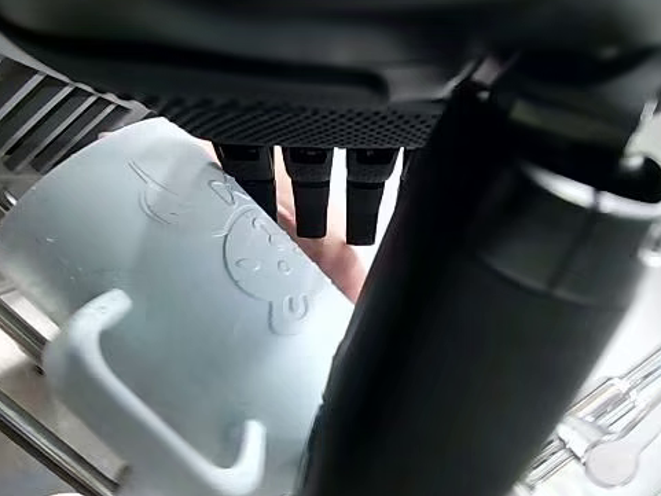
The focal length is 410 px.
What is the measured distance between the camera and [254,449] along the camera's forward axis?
0.092 m

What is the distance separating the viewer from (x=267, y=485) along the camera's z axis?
0.094 metres

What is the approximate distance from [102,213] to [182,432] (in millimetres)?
55

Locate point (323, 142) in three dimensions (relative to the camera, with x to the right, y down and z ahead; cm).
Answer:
(-0.1, -2.1, 8.2)

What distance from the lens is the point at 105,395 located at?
8.3 cm

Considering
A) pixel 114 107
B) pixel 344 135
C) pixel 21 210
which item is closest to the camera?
pixel 344 135

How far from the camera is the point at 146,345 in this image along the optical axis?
0.096 m

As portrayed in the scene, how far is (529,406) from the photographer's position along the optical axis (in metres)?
0.051

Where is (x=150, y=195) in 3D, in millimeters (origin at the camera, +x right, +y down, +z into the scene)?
(-45, -13, 104)

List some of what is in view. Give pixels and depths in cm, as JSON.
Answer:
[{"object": "cup", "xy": [169, 315], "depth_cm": 9.8}]

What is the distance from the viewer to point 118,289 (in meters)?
0.098

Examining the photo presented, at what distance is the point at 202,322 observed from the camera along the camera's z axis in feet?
0.325

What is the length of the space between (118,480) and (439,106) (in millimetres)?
131

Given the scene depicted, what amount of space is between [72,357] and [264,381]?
0.040 metres

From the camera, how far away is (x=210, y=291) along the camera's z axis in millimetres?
101

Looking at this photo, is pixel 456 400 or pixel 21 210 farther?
pixel 21 210

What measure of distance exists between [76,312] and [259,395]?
1.82 inches

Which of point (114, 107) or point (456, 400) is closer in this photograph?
point (456, 400)
